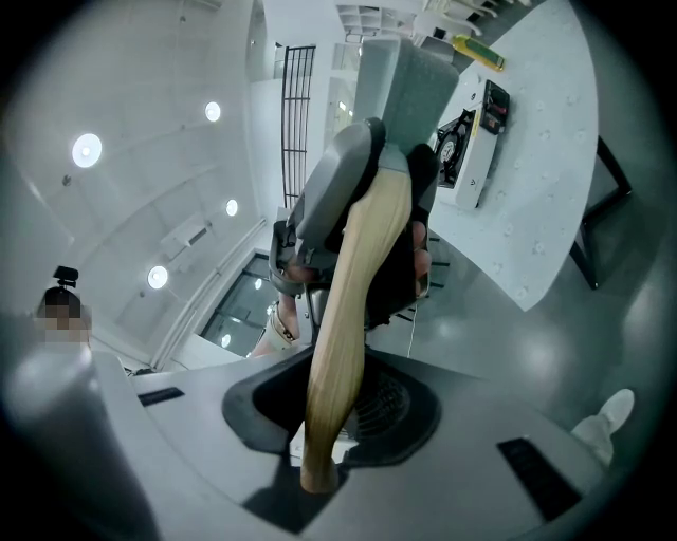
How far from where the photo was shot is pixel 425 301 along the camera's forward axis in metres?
1.78

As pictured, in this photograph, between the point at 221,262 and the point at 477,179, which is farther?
the point at 221,262

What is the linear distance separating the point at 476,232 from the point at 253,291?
5.78m

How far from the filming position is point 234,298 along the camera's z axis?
15.420 ft

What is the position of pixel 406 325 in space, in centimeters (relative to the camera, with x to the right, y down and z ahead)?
(95.4, 79.9, 207.1)

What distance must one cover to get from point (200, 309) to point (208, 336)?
0.85 metres

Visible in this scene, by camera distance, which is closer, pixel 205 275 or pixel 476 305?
pixel 476 305

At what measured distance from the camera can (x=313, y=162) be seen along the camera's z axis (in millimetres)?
4332

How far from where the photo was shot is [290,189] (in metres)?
5.26

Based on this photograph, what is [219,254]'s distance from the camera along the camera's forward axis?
4803 millimetres

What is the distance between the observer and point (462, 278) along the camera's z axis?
1.26 m

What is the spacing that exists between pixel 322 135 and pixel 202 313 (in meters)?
6.08

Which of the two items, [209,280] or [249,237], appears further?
[249,237]

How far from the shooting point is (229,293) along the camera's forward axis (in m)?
4.73

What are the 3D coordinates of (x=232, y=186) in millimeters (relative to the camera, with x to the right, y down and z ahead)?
(-3685, -2867, 4593)

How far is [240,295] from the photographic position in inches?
190.39

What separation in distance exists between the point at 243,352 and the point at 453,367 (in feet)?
15.80

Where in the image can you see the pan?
[407,85]

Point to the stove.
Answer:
(471,137)

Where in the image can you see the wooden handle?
[350,318]
